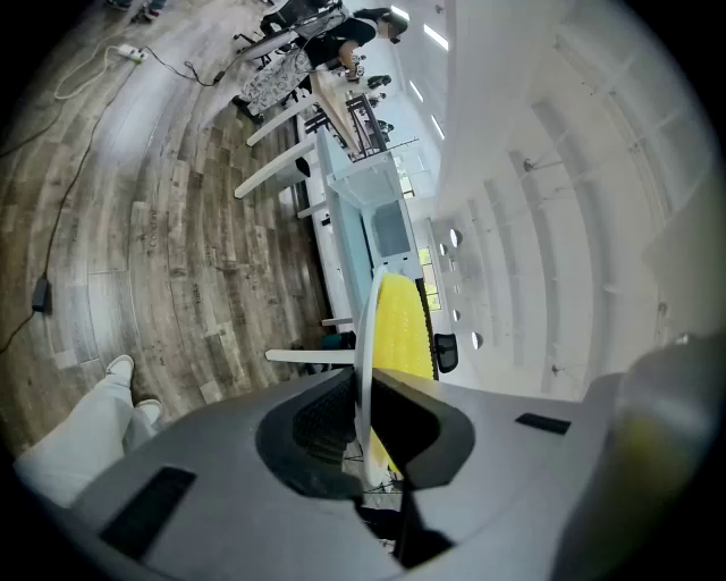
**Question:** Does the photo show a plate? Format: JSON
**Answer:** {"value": true}

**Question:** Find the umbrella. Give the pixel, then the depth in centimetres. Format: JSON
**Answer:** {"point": null, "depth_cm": null}

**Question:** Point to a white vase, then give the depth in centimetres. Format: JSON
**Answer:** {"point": null, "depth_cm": null}

